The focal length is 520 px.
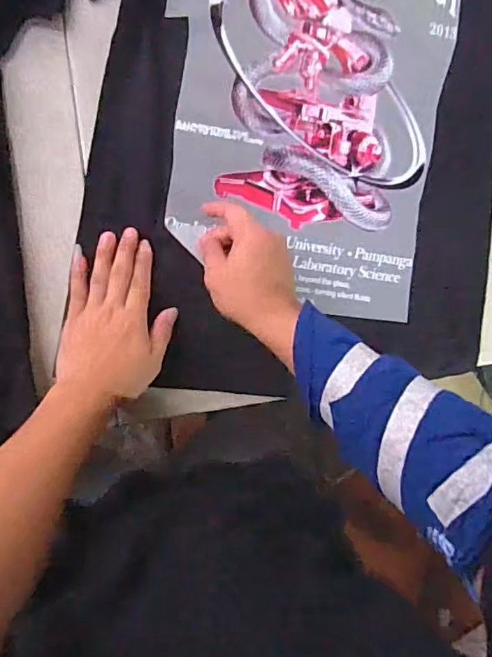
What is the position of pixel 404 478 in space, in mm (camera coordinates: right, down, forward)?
(106, 99, 359)

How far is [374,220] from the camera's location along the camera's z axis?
22.83 inches

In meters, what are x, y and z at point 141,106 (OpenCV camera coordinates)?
(-0.110, -0.233, 0.523)

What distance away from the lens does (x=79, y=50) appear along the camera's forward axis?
52.2 cm

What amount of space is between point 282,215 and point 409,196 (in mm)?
150

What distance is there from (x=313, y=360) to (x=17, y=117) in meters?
0.393

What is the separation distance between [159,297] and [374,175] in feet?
0.912

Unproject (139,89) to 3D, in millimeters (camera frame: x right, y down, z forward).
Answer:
(-112, -250, 520)

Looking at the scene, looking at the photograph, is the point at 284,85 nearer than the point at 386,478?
No

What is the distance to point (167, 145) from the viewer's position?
1.761 ft

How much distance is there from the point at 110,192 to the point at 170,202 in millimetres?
64

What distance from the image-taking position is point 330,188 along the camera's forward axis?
0.573 meters

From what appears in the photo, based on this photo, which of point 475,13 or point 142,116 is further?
point 475,13

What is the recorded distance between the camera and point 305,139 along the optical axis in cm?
56.4

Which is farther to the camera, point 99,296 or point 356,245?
point 356,245

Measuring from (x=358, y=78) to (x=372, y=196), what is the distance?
0.446 feet

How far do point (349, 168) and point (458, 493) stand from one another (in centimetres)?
37.1

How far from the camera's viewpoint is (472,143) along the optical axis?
603 millimetres

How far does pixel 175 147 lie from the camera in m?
0.539

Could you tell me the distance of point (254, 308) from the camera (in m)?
0.466

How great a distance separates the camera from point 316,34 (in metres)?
0.563

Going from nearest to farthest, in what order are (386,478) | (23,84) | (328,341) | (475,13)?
1. (386,478)
2. (328,341)
3. (23,84)
4. (475,13)

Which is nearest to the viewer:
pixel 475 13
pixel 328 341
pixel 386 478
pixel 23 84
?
pixel 386 478
